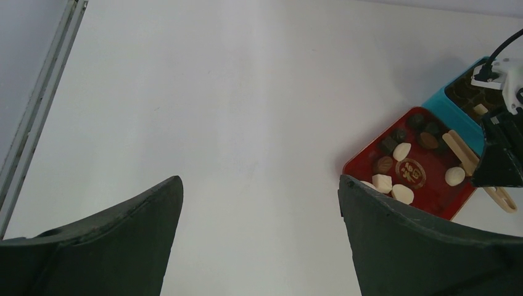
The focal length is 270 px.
1. left shift needed to align gripper with the red tray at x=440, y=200?
no
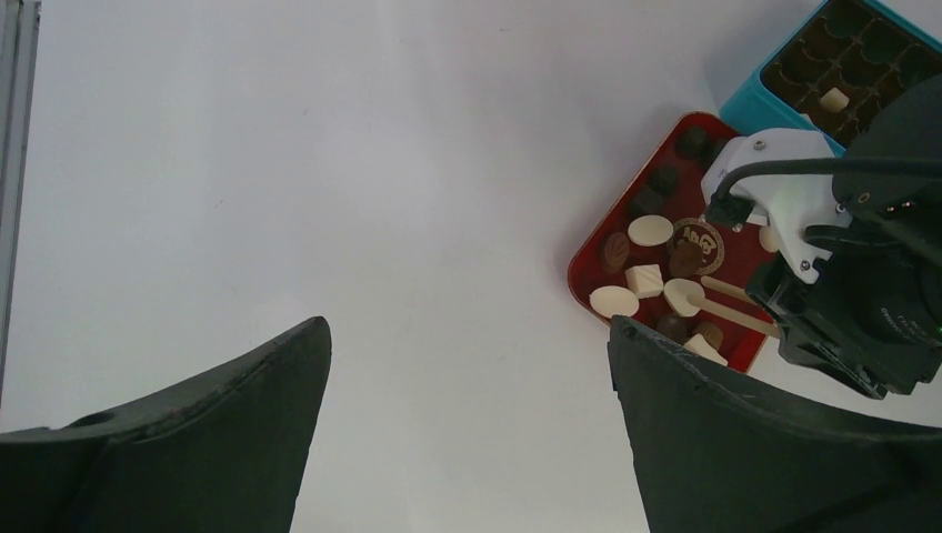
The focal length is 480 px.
2. left shift needed to align gripper with the red tray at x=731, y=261?
no
